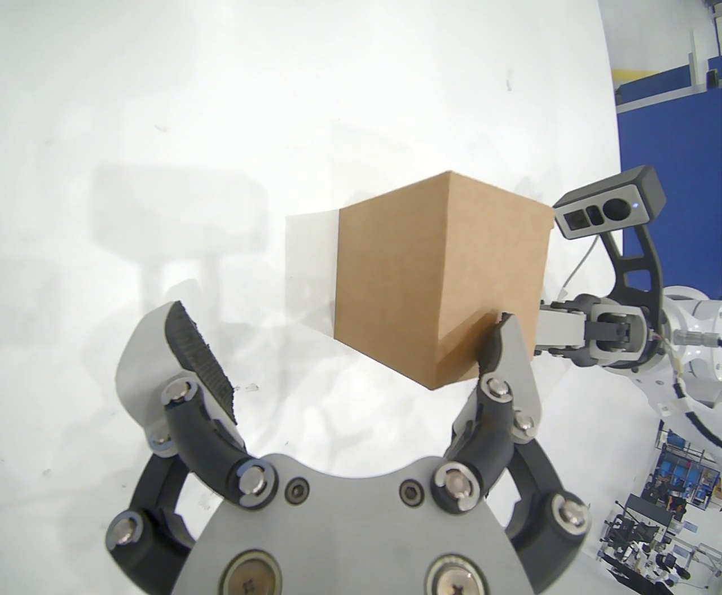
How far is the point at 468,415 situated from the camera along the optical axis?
7.9cm

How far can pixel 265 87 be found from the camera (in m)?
0.130

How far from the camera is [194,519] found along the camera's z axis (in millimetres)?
140

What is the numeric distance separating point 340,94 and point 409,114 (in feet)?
0.171

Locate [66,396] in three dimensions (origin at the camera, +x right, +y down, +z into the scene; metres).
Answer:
(-0.121, 0.039, 0.106)

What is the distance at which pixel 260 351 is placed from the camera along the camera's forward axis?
14.8 cm

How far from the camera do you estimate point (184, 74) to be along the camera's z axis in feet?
0.367

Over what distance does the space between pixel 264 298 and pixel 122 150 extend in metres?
0.087

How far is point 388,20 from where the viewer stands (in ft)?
0.520

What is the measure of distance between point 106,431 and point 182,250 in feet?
0.293

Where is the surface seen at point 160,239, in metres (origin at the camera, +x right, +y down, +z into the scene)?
(-0.085, -0.029, 0.117)

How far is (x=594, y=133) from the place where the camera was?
32.6 centimetres

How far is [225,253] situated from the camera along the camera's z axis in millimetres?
132

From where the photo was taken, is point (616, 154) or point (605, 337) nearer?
point (605, 337)

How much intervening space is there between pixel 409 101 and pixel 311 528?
0.223 m

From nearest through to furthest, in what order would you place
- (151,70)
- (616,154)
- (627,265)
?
(151,70)
(627,265)
(616,154)

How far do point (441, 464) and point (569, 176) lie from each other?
386 millimetres

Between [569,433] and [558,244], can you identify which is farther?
[569,433]

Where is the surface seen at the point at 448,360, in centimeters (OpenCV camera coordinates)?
(4.1, 2.4, 11.3)

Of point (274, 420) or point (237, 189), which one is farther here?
point (274, 420)

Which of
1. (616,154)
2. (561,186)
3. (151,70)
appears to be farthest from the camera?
(616,154)

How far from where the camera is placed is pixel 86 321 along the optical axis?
107 mm

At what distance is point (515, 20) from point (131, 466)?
1.422ft
